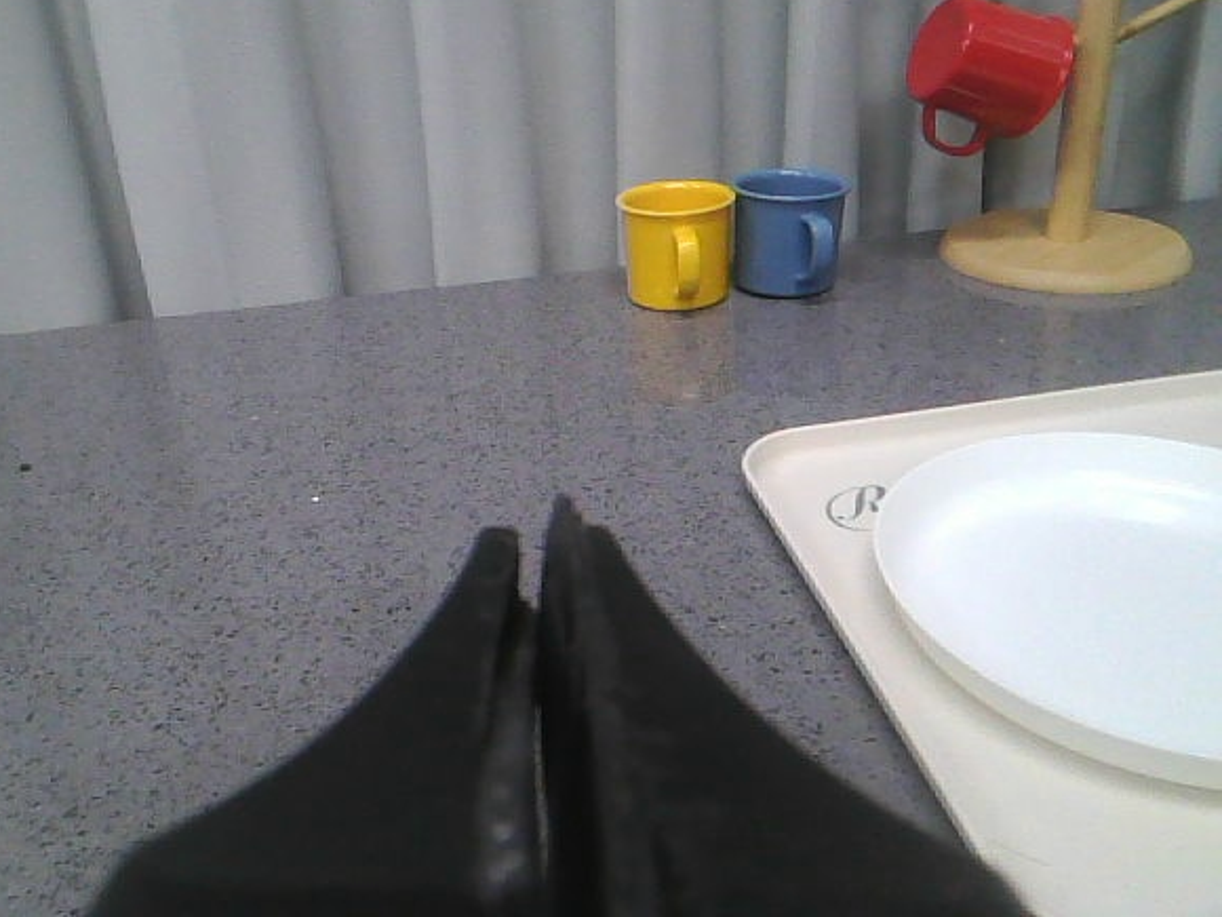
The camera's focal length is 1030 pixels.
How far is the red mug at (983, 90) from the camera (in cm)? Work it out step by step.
Physical size ≈ 9.2 cm
Endpoints: (968, 154), (1005, 4)
Apparent size = sqrt((1005 - 968)^2 + (154 - 4)^2) = 154 px
Distance from the camera = focal length * physical size / apparent size = 1030 * 9.2 / 154 = 61.5 cm
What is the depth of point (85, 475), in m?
0.52
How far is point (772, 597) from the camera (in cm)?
39.2
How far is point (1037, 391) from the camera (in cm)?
53.5
